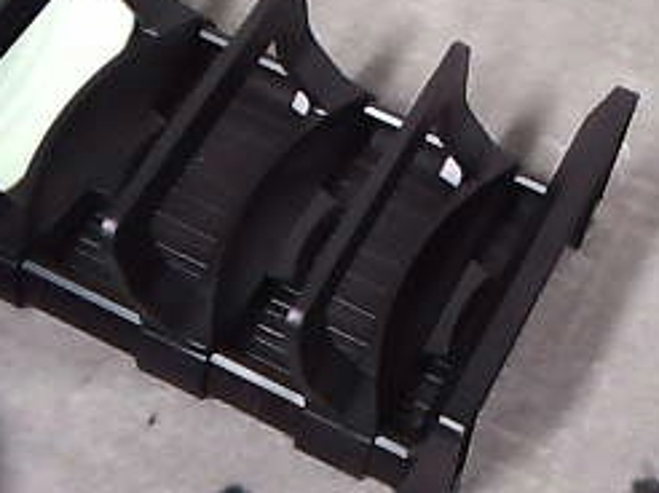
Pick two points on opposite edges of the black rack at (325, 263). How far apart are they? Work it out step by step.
True span ≈ 11.8 cm
Edge pixels: (142, 368), (310, 33)
Span in pixels = √((310 − 142)² + (368 − 33)²) = 375 px
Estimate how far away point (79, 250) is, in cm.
38.5
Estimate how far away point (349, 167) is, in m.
0.411
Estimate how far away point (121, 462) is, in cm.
36.6
